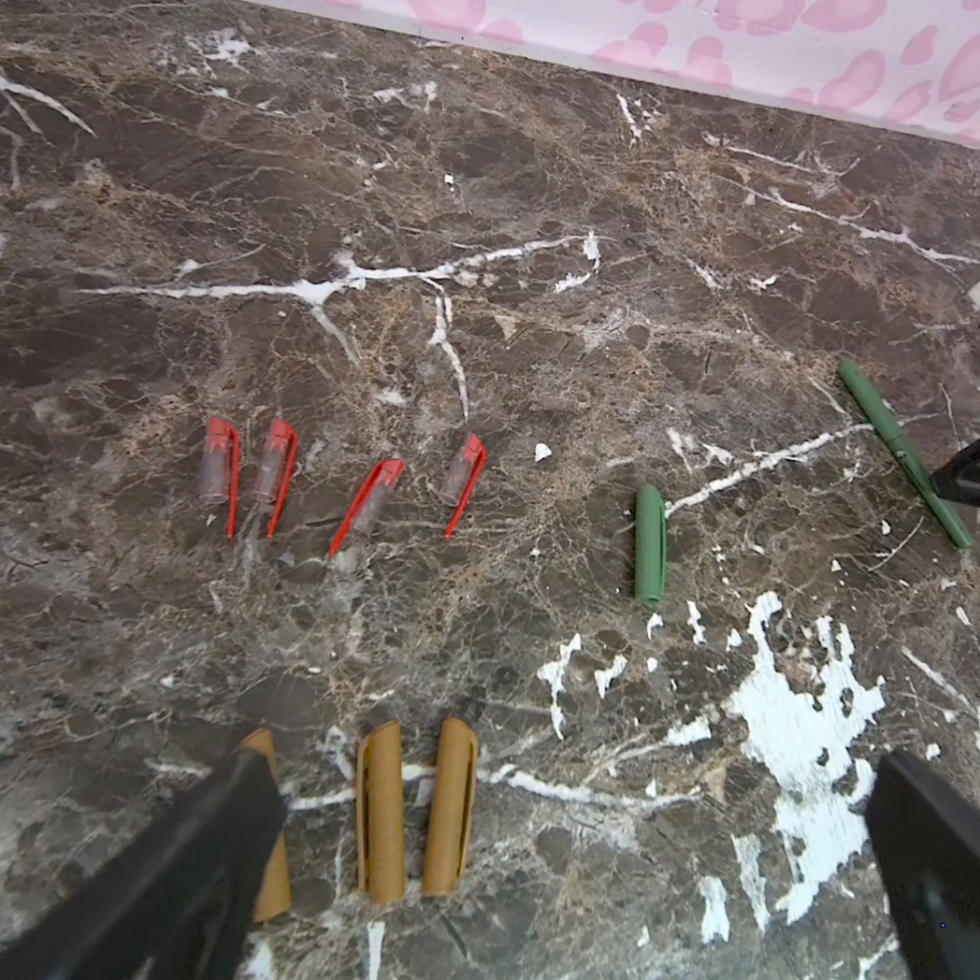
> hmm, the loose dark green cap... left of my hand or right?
Right
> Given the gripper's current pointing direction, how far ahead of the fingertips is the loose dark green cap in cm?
~20.4cm
